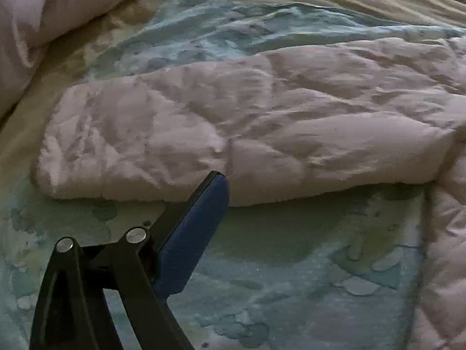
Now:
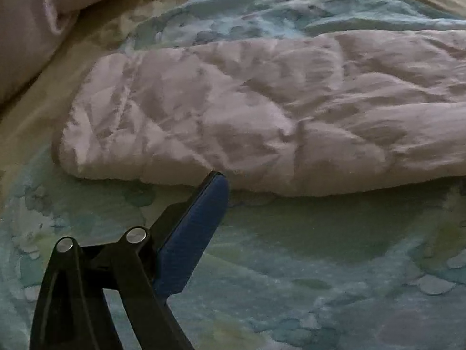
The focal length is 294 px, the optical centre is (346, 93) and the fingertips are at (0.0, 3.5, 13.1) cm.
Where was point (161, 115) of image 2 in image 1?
[117, 139]
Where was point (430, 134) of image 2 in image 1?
[344, 145]
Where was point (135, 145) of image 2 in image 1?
[96, 167]
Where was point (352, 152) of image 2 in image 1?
[272, 165]
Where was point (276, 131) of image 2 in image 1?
[208, 149]
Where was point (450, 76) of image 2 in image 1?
[375, 85]
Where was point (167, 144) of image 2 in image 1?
[121, 165]
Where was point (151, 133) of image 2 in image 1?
[109, 156]
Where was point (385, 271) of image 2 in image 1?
[307, 273]
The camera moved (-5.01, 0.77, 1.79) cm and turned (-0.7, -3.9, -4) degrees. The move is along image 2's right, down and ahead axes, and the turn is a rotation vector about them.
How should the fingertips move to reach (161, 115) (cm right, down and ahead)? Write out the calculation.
Match in image 1: (117, 139)
Lens distortion: too large to triangulate
Depth by eye ≈ 20.7 cm
Right of the camera ≈ -15.2 cm
Down from the camera ≈ 1.8 cm
From the fingertips = (right, down, depth) − fingertips = (-15.2, 1.8, 20.7) − (0.0, 3.5, 13.1) = (-15.2, -1.7, 7.6) cm
Would the fingertips close on that exact spot? no
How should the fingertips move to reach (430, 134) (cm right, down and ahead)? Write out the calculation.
Match in image 1: (344, 145)
Lens distortion: small
Corrected for the turn = (344, 145) rotated by (0.7, 3.9, 4) degrees = (361, 142)
Disparity in x = 361 − 430 = -69 px
Pixels from centre = 361 − 346 = 15 px
Depth = (focal length × move right − pixels from centre × move ahead) / disparity = (294 × (-5.01) − 15 × 1.79) / (-69) = (-1472.94 − 26.85) / (-69) = -1499.79 / (-69) = 21.7 cm
Right of the camera ≈ 6.4 cm
Down from the camera ≈ 3.1 cm
From the fingertips = (right, down, depth) − fingertips = (6.4, 3.1, 21.7) − (0.0, 3.5, 13.1) = (6.4, -0.4, 8.6) cm
Would the fingertips close on that exact spot? no
